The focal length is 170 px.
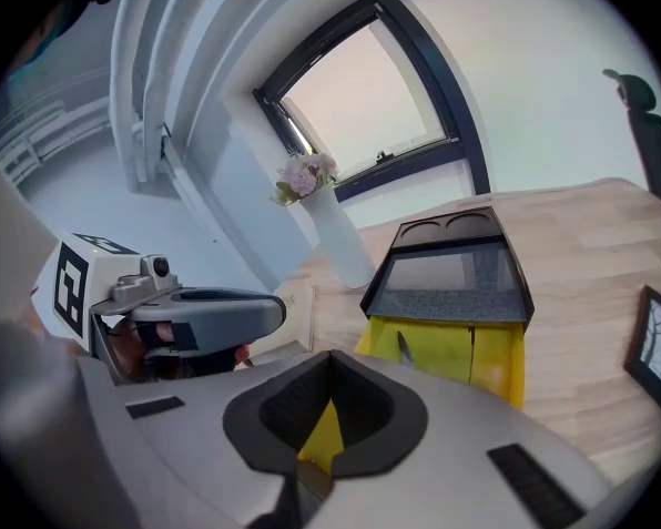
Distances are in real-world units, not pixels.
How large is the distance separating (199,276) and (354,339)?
1516mm

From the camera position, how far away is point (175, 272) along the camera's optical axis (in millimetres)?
1106

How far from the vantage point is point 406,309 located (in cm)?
20.4

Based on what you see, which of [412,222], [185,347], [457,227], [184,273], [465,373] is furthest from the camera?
[184,273]

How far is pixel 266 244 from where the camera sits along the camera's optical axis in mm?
1270

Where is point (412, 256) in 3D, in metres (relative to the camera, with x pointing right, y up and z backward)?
(0.146, 0.014, -0.283)

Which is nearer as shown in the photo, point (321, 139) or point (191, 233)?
point (321, 139)

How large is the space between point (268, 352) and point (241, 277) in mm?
1300

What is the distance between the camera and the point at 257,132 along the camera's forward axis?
0.808 metres

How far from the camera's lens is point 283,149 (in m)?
0.941

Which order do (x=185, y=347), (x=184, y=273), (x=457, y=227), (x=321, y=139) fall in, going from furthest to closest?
(x=184, y=273)
(x=321, y=139)
(x=457, y=227)
(x=185, y=347)

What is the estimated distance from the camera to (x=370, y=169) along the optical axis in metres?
0.918

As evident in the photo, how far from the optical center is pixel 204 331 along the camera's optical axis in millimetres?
85

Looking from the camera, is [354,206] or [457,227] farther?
[354,206]

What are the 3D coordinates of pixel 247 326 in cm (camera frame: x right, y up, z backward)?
(-5.6, -4.2, -10.2)

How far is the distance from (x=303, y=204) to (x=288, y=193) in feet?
0.140

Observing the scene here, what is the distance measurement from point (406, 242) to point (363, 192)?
0.774 metres

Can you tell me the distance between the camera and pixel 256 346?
0.322 meters

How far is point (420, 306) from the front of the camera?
19.5cm

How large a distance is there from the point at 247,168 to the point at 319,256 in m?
0.737

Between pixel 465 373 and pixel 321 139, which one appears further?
pixel 321 139

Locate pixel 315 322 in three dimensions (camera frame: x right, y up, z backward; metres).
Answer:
(-0.035, -0.133, -0.373)

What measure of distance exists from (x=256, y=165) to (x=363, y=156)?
0.665 metres
